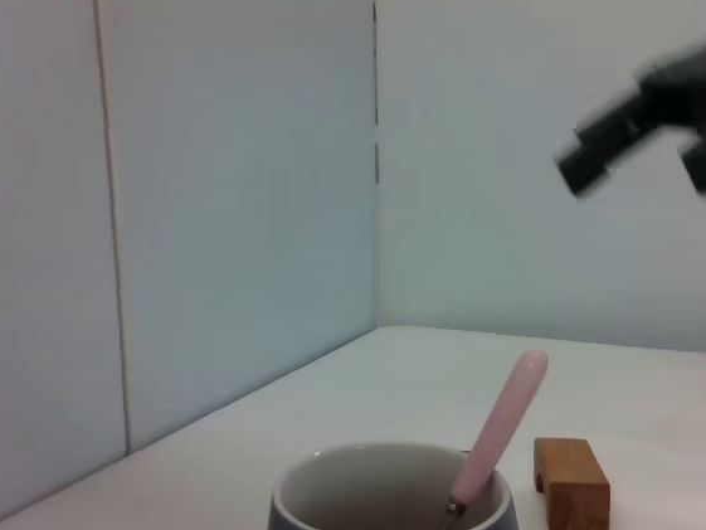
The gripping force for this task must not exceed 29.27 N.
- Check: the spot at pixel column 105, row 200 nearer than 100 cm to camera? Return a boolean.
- true
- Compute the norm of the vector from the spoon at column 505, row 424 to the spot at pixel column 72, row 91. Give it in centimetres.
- It's about 30.9 cm.
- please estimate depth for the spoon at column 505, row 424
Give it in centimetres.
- The depth is 25.8 cm.
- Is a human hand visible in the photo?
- No, there is not.
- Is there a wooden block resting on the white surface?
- Yes, there is.
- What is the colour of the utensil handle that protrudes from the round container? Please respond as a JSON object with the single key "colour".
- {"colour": "pink"}
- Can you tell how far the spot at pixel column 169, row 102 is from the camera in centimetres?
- I'd estimate 50.3 cm.
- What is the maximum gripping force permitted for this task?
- The maximum permitted gripping force is 29.27 N.
